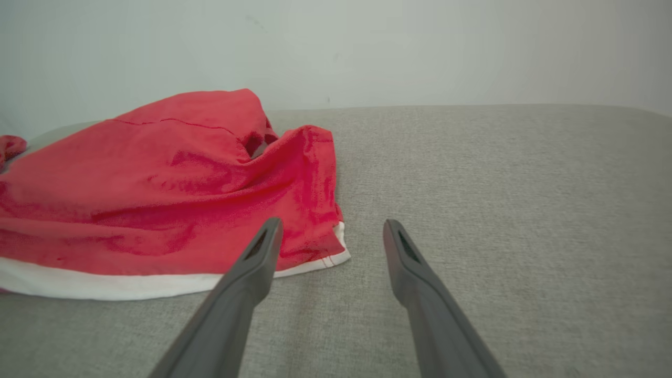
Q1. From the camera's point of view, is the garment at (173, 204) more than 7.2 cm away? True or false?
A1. True.

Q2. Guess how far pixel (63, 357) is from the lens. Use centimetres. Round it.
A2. 14 cm.

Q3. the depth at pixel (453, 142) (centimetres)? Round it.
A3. 24 cm.

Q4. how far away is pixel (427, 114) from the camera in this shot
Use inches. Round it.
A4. 12 in.

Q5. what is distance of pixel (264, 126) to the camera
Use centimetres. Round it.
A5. 21 cm.

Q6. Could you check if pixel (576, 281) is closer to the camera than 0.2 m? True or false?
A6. True.

